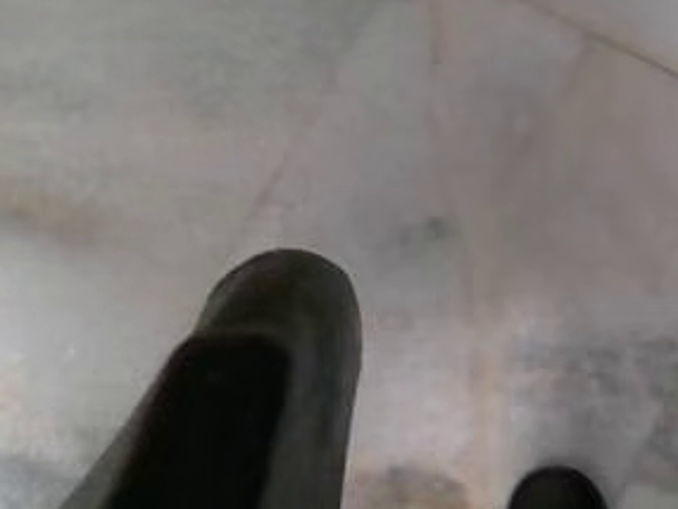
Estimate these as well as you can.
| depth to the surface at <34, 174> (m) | 0.73 |
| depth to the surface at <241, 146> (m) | 0.70 |
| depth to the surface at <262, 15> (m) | 0.70 |
